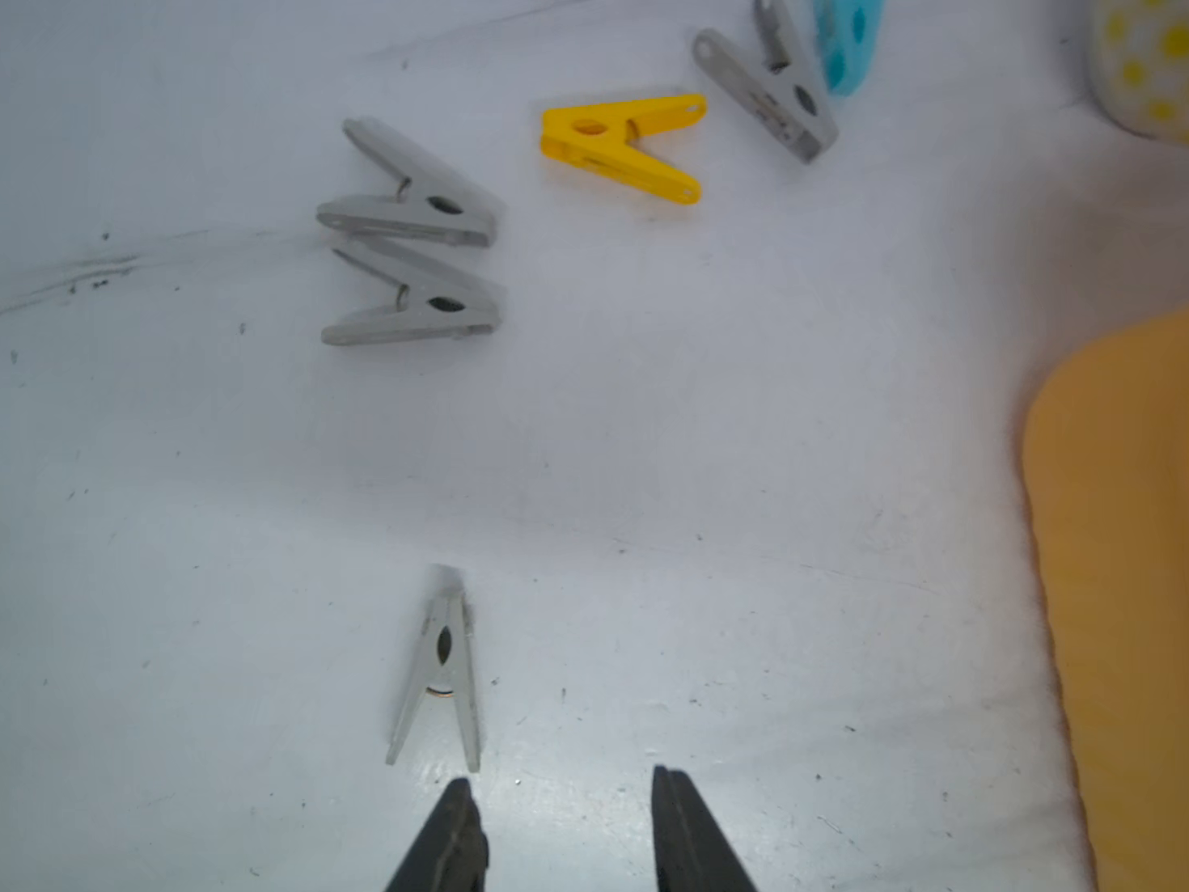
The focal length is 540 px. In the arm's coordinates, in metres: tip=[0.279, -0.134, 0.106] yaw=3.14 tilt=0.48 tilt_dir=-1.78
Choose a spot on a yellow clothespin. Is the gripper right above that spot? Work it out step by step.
Yellow clothespin: pixel (626, 145)
Spot straight below the gripper: (522, 642)
Offset right in the image: about 0.035 m
Offset up in the image: about 0.154 m
Image right, in the arm's axes = (cos(yaw), sin(yaw)) = (cos(3.14), sin(3.14)) = (-1.000, 0.002)
Image up, in the arm's axes = (-sin(yaw), cos(yaw)) = (-0.002, -1.000)
Move = offset right * image right + offset up * image up = 0.035 * (-1.000, 0.002) + 0.154 * (-0.002, -1.000) = (-0.035, -0.154) m
New position = tip + move = (0.279, -0.134) + (-0.035, -0.154) = (0.244, -0.288) m
Length of the move = sqrt((-0.035)^2 + (-0.154)^2) = 0.158 m
Lined up (within 0.02 m)? 0.158 >= 0.02, so no
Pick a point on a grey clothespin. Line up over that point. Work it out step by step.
Grey clothespin: pixel (446, 665)
Spot straight below the gripper: (522, 642)
Offset right in the image: about -0.026 m
Offset up in the image: about -0.006 m
Image right, in the arm's axes = (cos(yaw), sin(yaw)) = (cos(3.14), sin(3.14)) = (-1.000, 0.002)
Image up, in the arm's axes = (-sin(yaw), cos(yaw)) = (-0.002, -1.000)
Move = offset right * image right + offset up * image up = -0.026 * (-1.000, 0.002) + (-0.006) * (-0.002, -1.000) = (0.026, 0.006) m
New position = tip + move = (0.279, -0.134) + (0.026, 0.006) = (0.305, -0.128) m
Length of the move = sqrt(0.026^2 + 0.006^2) = 0.027 m
Lined up before moving (within 0.02 m)? 0.027 >= 0.02, so no
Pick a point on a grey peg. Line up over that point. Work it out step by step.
Grey peg: pixel (768, 84)
Spot straight below the gripper: (522, 642)
Offset right in the image: about 0.084 m
Offset up in the image: about 0.176 m
Image right, in the arm's axes = (cos(yaw), sin(yaw)) = (cos(3.14), sin(3.14)) = (-1.000, 0.002)
Image up, in the arm's axes = (-sin(yaw), cos(yaw)) = (-0.002, -1.000)
Move = offset right * image right + offset up * image up = 0.084 * (-1.000, 0.002) + 0.176 * (-0.002, -1.000) = (-0.084, -0.176) m
New position = tip + move = (0.279, -0.134) + (-0.084, -0.176) = (0.195, -0.310) m
Length of the move = sqrt((-0.084)^2 + (-0.176)^2) = 0.195 m
Lined up before moving (within 0.02 m)? 0.195 >= 0.02, so no
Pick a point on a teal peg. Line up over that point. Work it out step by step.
Teal peg: pixel (844, 42)
Spot straight below the gripper: (522, 642)
Offset right in the image: about 0.110 m
Offset up in the image: about 0.190 m
Image right, in the arm's axes = (cos(yaw), sin(yaw)) = (cos(3.14), sin(3.14)) = (-1.000, 0.002)
Image up, in the arm's axes = (-sin(yaw), cos(yaw)) = (-0.002, -1.000)
Move = offset right * image right + offset up * image up = 0.110 * (-1.000, 0.002) + 0.190 * (-0.002, -1.000) = (-0.110, -0.190) m
New position = tip + move = (0.279, -0.134) + (-0.110, -0.190) = (0.169, -0.324) m
Length of the move = sqrt((-0.110)^2 + (-0.190)^2) = 0.220 m
Lined up before moving (within 0.02 m)? 0.220 >= 0.02, so no
